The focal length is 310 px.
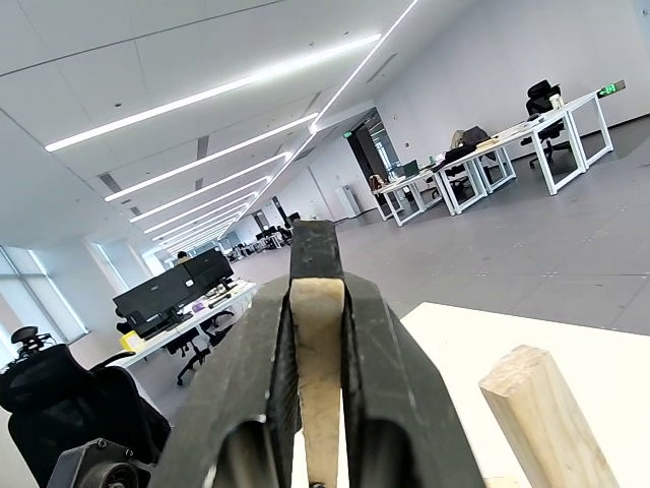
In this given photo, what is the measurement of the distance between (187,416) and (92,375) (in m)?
1.263

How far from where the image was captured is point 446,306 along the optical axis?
71.9 cm

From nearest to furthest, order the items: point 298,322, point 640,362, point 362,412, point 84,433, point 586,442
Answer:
point 362,412 → point 298,322 → point 586,442 → point 640,362 → point 84,433

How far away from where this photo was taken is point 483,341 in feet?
1.803

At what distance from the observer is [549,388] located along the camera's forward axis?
0.146 m

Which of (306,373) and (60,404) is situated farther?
(60,404)

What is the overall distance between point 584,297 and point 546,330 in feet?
4.769

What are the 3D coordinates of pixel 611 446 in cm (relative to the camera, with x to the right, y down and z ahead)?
(29.6, 18.6, 30.9)

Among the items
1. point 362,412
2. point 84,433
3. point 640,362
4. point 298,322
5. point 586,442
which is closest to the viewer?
point 362,412

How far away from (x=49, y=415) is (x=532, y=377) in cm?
143.5

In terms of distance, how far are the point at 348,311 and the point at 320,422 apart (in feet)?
0.160

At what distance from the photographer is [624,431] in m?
0.315

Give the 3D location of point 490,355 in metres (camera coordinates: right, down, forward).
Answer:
(0.278, 0.151, 0.511)

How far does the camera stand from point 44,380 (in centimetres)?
102.0

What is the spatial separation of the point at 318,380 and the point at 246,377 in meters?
0.036

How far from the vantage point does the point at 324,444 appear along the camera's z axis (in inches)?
4.23

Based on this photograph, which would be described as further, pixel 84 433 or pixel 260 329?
pixel 84 433

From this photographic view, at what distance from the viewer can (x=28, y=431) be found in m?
1.020

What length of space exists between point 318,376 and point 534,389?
117 mm

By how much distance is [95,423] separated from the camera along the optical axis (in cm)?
103.1

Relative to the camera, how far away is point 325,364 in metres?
0.087

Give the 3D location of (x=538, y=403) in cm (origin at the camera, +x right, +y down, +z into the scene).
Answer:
(10.1, 6.5, 14.4)

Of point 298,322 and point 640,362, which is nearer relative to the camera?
point 298,322
